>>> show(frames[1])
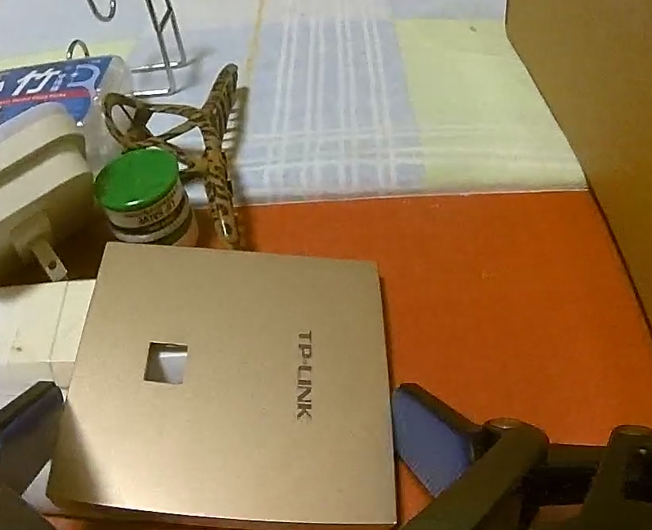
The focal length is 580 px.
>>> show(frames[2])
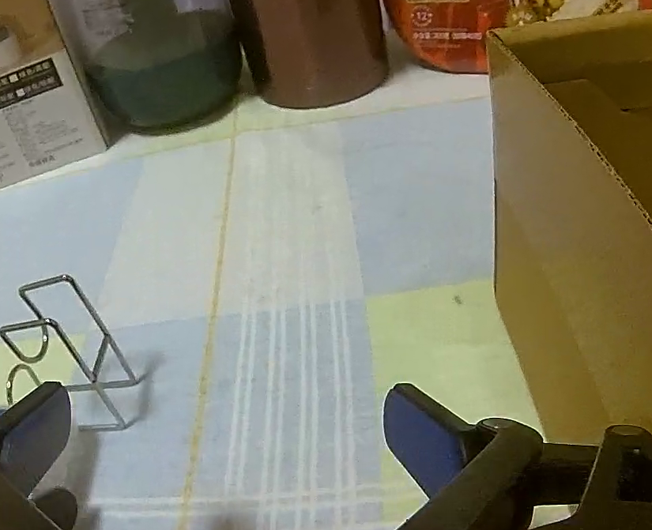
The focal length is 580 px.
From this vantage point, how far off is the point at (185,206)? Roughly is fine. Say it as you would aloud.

Thirty-six centimetres

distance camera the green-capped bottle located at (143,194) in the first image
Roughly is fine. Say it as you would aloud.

Eighteen centimetres

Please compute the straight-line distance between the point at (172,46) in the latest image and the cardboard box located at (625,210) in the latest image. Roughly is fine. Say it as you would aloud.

Thirty-five centimetres

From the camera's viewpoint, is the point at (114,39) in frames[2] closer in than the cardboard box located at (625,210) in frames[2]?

No

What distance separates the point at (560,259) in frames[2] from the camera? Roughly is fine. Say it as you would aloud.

Sixteen centimetres

